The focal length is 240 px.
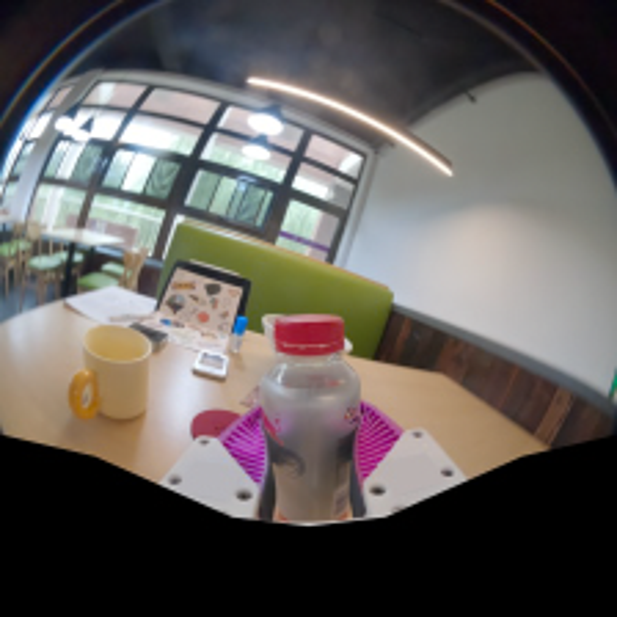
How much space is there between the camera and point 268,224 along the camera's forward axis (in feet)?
9.243

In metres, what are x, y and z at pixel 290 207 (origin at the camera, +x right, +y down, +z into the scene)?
(-0.244, -1.247, 2.846)

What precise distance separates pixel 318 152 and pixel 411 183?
1.534 meters

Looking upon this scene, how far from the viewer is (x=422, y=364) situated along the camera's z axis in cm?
104.9

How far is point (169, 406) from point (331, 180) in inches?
127.67

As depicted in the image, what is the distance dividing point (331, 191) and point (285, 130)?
1083 millimetres

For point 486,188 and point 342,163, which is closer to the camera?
point 486,188

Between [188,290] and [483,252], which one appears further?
[483,252]

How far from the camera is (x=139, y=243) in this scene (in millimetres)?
2331

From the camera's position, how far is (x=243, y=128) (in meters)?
2.358

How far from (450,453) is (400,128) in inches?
52.98

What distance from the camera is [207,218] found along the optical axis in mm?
2579

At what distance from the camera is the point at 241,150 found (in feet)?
8.046

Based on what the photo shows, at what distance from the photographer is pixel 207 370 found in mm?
369

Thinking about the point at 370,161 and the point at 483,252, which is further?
the point at 370,161

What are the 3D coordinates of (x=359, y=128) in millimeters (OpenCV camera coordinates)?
(633, -2296, 2394)

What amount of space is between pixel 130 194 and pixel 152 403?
3126mm

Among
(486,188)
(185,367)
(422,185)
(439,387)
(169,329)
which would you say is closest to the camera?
(185,367)

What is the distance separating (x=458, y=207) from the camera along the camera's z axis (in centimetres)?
127.5

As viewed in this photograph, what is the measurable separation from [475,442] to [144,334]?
2.285 ft

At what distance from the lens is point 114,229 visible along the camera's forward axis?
83.55 inches

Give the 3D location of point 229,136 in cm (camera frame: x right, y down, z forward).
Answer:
(-101.0, -215.5, 233.3)

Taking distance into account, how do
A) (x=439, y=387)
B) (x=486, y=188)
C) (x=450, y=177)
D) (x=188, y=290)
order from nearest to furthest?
(x=188, y=290)
(x=439, y=387)
(x=486, y=188)
(x=450, y=177)
